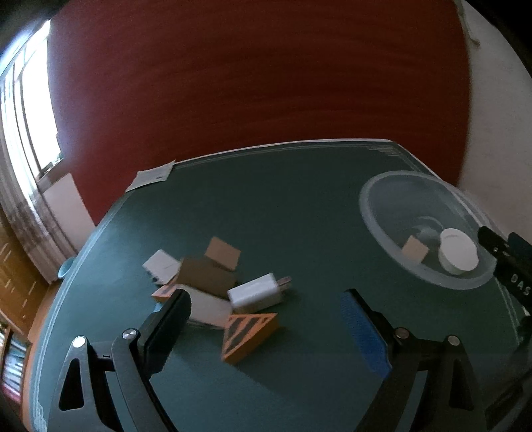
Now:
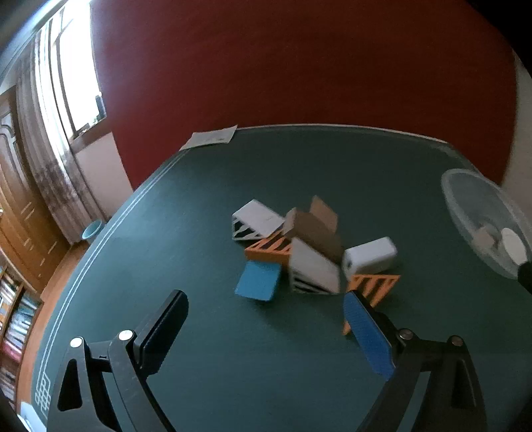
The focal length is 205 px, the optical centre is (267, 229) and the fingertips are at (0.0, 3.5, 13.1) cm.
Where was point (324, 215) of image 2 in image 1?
[222, 254]
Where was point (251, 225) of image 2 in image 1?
[155, 273]
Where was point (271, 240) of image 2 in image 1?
[170, 285]
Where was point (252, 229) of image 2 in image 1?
[157, 277]
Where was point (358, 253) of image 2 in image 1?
[238, 293]
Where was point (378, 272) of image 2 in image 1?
[260, 309]
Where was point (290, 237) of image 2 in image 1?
[177, 284]
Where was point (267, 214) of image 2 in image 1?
[168, 263]
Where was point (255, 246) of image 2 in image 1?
[158, 292]
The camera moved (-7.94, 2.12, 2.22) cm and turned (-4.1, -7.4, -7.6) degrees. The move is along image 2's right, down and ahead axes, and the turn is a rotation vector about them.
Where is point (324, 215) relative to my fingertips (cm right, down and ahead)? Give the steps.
Match in image 1: (222, 254)
Lens distortion: small
Without the rotation = (222, 254) rotated by (4.1, 7.4, 7.6) degrees = (247, 235)
Disparity in x = 247 − 324 = -77 px
Pixels from centre = 247 − 267 = -20 px
Depth = (focal length × move right − pixels from centre × move ahead) / disparity = (205 × (-7.94) − (-20) × 2.22) / (-77) = (-1627.7 − (-44.4)) / (-77) = -1583.3 / (-77) = 20.6 cm
Right of the camera ≈ 5.9 cm
Down from the camera ≈ -1.5 cm
Offset = (right, down, depth) − fingertips = (5.9, -1.5, 20.6) − (0.0, 3.5, 13.1) = (5.9, -5.0, 7.5) cm
Between the fingers? no
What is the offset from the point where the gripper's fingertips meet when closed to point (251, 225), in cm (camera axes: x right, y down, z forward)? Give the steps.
Match in image 1: (155, 273)
Lens distortion: too large to triangulate
Estimated depth ≈ 17.4 cm
Right of the camera = (x − centre x) × depth / focal length = (251 − 267) × 17.4 / 205 = -1.4 cm
Down from the camera = (y − centre y) × depth / focal length = (225 − 229) × 17.4 / 205 = -0.3 cm
Offset = (right, down, depth) − fingertips = (-1.4, -0.3, 17.4) − (0.0, 3.5, 13.1) = (-1.4, -3.8, 4.3) cm
Between the fingers? no
